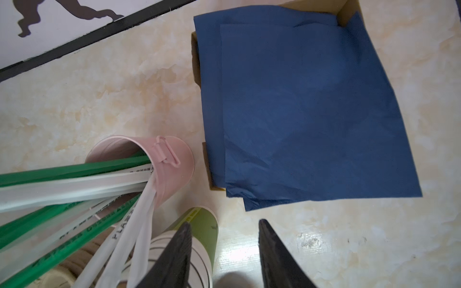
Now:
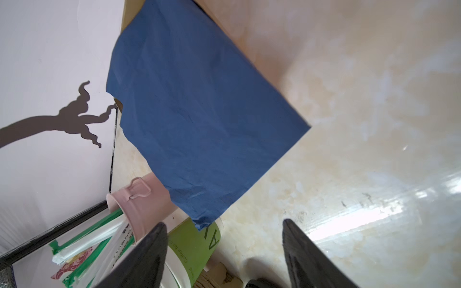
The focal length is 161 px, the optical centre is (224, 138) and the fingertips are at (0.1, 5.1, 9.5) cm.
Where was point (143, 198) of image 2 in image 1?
[172, 168]
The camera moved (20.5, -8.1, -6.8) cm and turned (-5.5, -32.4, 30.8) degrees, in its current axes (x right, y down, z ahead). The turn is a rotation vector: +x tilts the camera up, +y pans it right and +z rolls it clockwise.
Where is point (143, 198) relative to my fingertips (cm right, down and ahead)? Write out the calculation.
Same point in image 1: (172, 168)
Lens distortion: small
Corrected for the turn = (172, 168) rotated by (5.5, 32.4, -30.8) degrees = (280, 150)
Parallax in x = 280 - 143 = 137 px
Pixels from centre = 280 - 224 = 56 px
Depth = (focal length × move right - pixels from centre × move ahead) / parallax = (161 × 20.5 - 56 × (-6.8)) / 137 = (3300.5 - (-380.8)) / 137 = 3681.3 / 137 = 26.9 cm
Right of the camera ≈ -13.5 cm
Down from the camera ≈ 9.3 cm
Offset = (right, down, depth) - fingertips = (-13.5, 9.3, 26.9) - (0.1, 5.1, 9.5) = (-13.6, 4.2, 17.4) cm
Between the fingers? no
